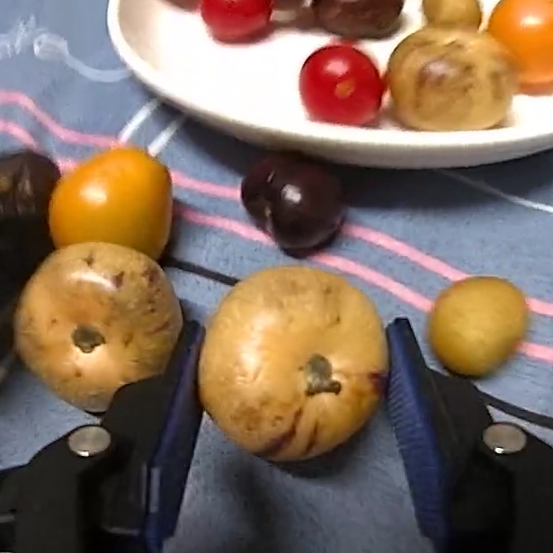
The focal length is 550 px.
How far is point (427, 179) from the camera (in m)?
0.189
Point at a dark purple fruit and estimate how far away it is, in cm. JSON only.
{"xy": [289, 195], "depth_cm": 16.3}
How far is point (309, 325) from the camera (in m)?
0.107
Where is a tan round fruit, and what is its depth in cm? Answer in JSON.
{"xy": [294, 349], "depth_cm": 10.4}
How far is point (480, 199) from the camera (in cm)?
18.1
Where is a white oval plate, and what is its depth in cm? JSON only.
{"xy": [239, 89], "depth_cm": 22.2}
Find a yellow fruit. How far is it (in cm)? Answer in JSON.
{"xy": [114, 195], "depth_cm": 15.2}
